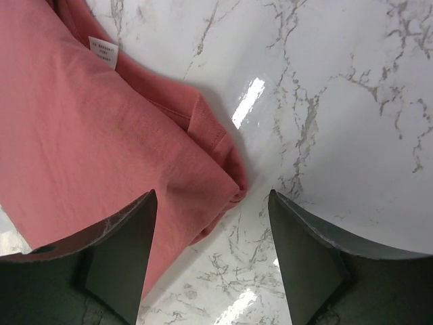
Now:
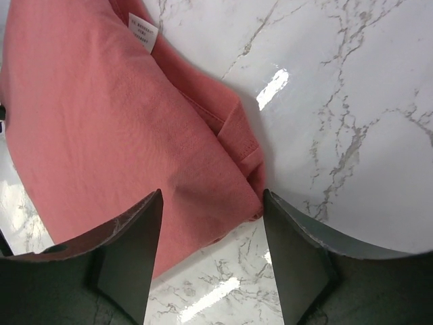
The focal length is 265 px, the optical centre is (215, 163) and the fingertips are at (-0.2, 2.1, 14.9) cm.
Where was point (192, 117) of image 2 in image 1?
[160, 119]
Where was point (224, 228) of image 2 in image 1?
[207, 216]
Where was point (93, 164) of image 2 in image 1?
[77, 185]
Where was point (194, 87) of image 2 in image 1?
[159, 92]
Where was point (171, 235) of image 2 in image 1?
[160, 235]
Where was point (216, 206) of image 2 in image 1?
[196, 197]
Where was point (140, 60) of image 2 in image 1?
[104, 75]
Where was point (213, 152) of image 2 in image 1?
[184, 146]
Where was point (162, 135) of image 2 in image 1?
[135, 140]
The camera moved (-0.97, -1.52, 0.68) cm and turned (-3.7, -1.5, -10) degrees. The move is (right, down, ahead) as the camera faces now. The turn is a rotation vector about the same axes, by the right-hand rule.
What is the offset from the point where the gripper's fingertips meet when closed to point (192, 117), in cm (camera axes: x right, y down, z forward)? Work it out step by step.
Match in image 1: (160, 119)
Lens distortion: small
Corrected for the turn = (160, 119) rotated by (3.7, 1.5, 10) degrees = (176, 93)
Parallax in y = 93 − 117 = -24 px
Pixels from centre = 93 − 163 = -70 px
Depth = (focal length × move down − pixels from centre × move ahead) / parallax = (265 × (-1.52) − (-70) × 0.68) / (-24) = (-402.8 − (-47.6)) / (-24) = -355.2 / (-24) = 14.8 cm
Right of the camera = (x − centre x) × depth / focal length = (192 − 215) × 14.8 / 265 = -1.3 cm
Down from the camera = (y − centre y) × depth / focal length = (117 − 163) × 14.8 / 265 = -2.6 cm
Offset = (right, down, depth) − fingertips = (-1.3, -2.6, 14.8) − (-0.2, 2.1, 14.9) = (-1.1, -4.7, -0.1) cm
Between the fingers? no
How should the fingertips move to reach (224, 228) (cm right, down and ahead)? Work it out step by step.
Match in image 1: (207, 216)
Lens distortion: small
Corrected for the turn = (207, 216) rotated by (3.7, 1.5, 10) degrees = (206, 197)
Parallax in y = 197 − 228 = -31 px
Pixels from centre = 197 − 163 = 34 px
Depth = (focal length × move down − pixels from centre × move ahead) / parallax = (265 × (-1.52) − 34 × 0.68) / (-31) = (-402.8 − 23.12) / (-31) = -425.92 / (-31) = 13.7 cm
Right of the camera = (x − centre x) × depth / focal length = (224 − 215) × 13.7 / 265 = 0.5 cm
Down from the camera = (y − centre y) × depth / focal length = (228 − 163) × 13.7 / 265 = 3.4 cm
Offset = (right, down, depth) − fingertips = (0.5, 3.4, 13.7) − (-0.2, 2.1, 14.9) = (0.7, 1.3, -1.2) cm
Between the fingers? yes
